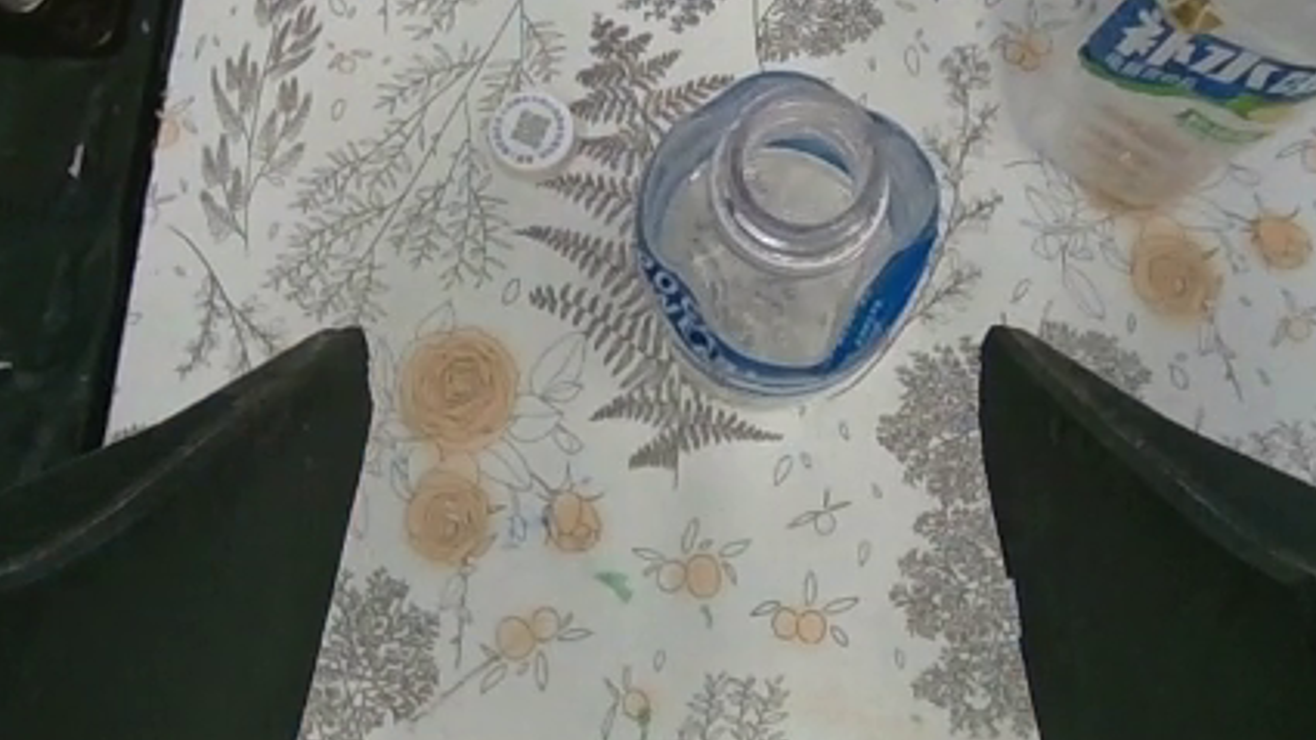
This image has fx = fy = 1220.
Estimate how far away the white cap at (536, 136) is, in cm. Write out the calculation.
Physical size ~ 2.9 cm
Edge pixels: (487, 136), (574, 136)
Size in pixels = 574 - 487 = 87 px
Distance from the camera = focal length * physical size / size in pixels = 1220 * 2.9 / 87 = 40.7 cm
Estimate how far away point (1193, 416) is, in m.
0.391
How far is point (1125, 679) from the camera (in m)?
0.099
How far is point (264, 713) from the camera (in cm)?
11.3
